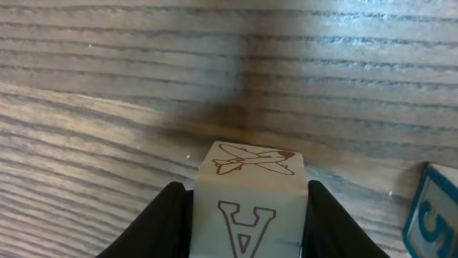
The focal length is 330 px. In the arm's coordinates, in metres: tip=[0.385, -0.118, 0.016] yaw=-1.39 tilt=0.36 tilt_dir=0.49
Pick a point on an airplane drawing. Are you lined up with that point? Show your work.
Airplane drawing: at (267, 159)
Where the gripper would land: (232, 200)
Error right in the image ≈ 0.010 m
Error up in the image ≈ 0.009 m
Image right, in the arm's axes = (cos(yaw), sin(yaw)) = (cos(-1.39), sin(-1.39)) = (0.180, -0.984)
Image up, in the arm's axes = (-sin(yaw), cos(yaw)) = (0.984, 0.180)
Move = error right · image right + error up · image up = 0.010 · (0.180, -0.984) + 0.009 · (0.984, 0.180) = (0.011, -0.008) m
Target = tip + move = (0.385, -0.118) + (0.011, -0.008) = (0.396, -0.126) m
Length of the move = √(0.011² + (-0.008)²) = 0.014 m
Lined up (within 0.02 m)? 0.014 < 0.02, so yes
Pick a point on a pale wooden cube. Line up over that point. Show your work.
Pale wooden cube: at (251, 191)
Where the gripper would land: (232, 200)
Error right in the image ≈ 0.007 m
Error up in the image ≈ 0.008 m
Image right, in the arm's axes = (cos(yaw), sin(yaw)) = (cos(-1.39), sin(-1.39)) = (0.180, -0.984)
Image up, in the arm's axes = (-sin(yaw), cos(yaw)) = (0.984, 0.180)
Move = error right · image right + error up · image up = 0.007 · (0.180, -0.984) + 0.008 · (0.984, 0.180) = (0.009, -0.005) m
Target = tip + move = (0.385, -0.118) + (0.009, -0.005) = (0.394, -0.123) m
Length of the move = √(0.009² + (-0.005)²) = 0.010 m
Lined up before moving (within 0.02 m)? 0.010 < 0.02, so yes
